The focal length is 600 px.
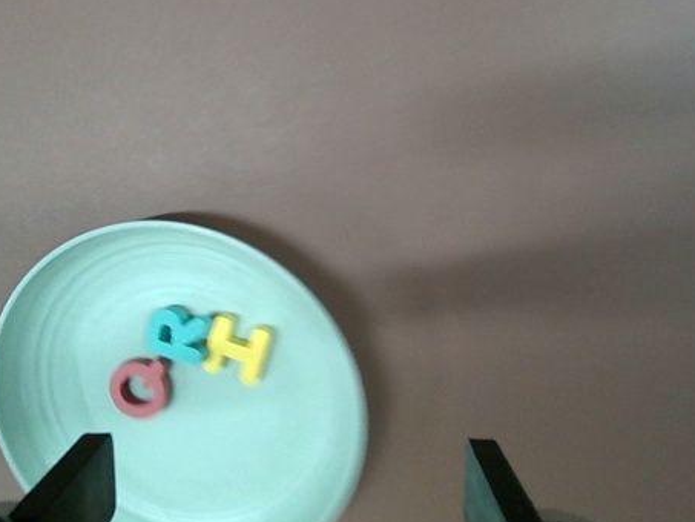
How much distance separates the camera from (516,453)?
315mm

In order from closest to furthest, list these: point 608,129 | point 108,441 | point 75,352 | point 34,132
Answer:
point 108,441
point 608,129
point 34,132
point 75,352

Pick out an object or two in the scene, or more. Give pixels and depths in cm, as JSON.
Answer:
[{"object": "mint plate", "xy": [278, 498], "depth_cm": 32.3}]

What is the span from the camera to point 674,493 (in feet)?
1.020

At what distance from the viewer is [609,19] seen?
0.263 metres

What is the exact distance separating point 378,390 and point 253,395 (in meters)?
0.066

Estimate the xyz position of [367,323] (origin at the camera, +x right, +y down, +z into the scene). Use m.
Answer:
(0.010, 0.032, 0.307)

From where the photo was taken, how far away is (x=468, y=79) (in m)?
0.275

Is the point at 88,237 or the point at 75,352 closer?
the point at 88,237

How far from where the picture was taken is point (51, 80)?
0.968 ft

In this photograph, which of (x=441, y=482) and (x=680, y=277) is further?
(x=441, y=482)

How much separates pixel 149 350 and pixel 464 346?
0.544 ft

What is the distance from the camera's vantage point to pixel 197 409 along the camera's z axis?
0.323 metres

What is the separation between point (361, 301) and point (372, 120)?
9.0cm

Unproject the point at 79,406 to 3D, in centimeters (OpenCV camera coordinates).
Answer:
(-15.1, 8.1, 33.0)

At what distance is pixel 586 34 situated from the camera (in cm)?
26.5

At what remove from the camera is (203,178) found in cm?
29.9

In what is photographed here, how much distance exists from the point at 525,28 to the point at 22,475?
0.343 metres
